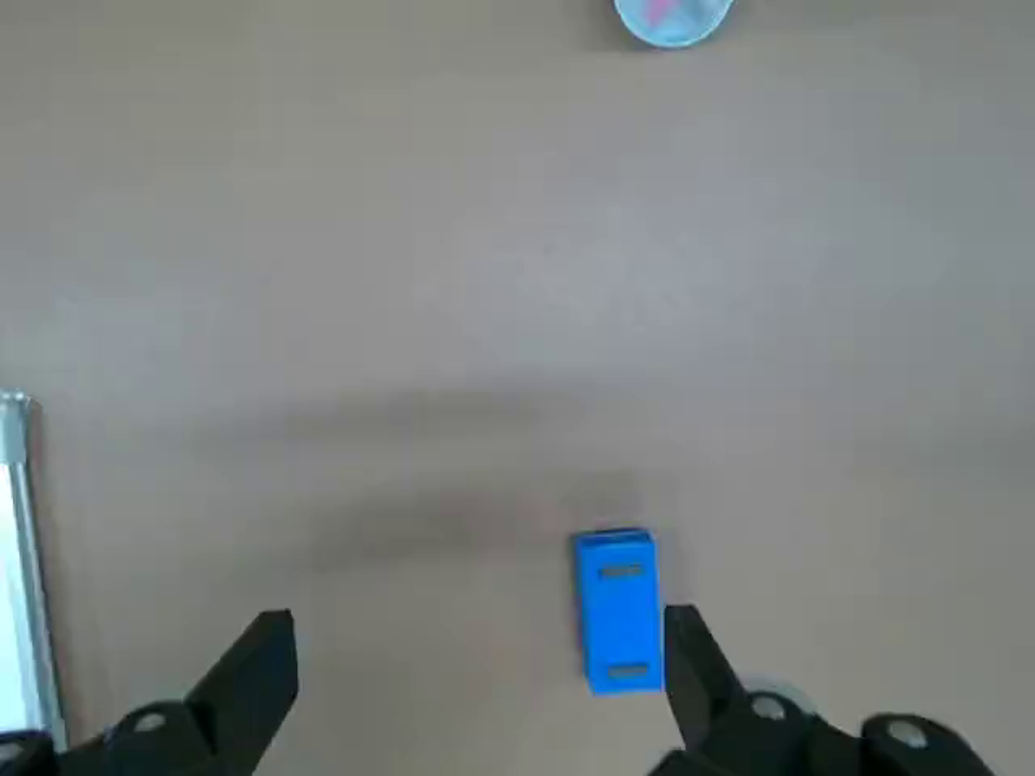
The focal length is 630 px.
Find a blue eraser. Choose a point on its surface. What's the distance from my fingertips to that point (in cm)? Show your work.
Where the fingertips would meet: at (485, 610), depth: about 15.6 cm
Blue eraser: at (616, 561), depth: about 43.2 cm
Ahead = object depth - fingertip depth = 43.2 - 15.6 = 27.6 cm
Right of the fingertips: about 7.6 cm
Down from the fingertips: about 6.3 cm
Distance = sqrt(ahead^2 + right^2 + down^2) = sqrt(27.6^2 + 7.6^2 + 6.3^2) = 29.3 cm
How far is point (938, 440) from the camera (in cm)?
45.0
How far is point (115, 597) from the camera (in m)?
0.48
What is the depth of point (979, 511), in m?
0.45
